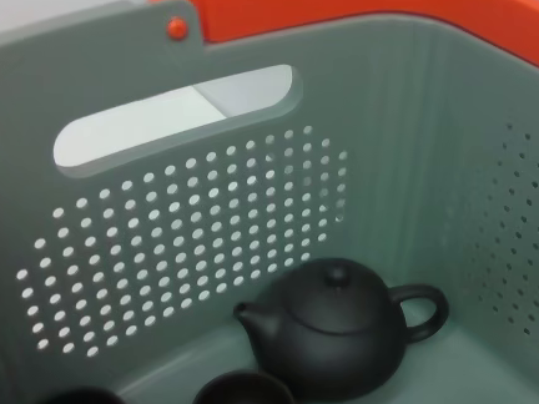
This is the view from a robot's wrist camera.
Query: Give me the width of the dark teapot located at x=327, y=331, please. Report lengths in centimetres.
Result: 7.8 cm
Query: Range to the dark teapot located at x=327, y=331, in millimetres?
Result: 359 mm
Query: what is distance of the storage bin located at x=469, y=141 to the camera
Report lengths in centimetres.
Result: 36.4 cm
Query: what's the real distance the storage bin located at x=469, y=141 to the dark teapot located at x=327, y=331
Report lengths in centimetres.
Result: 11.4 cm
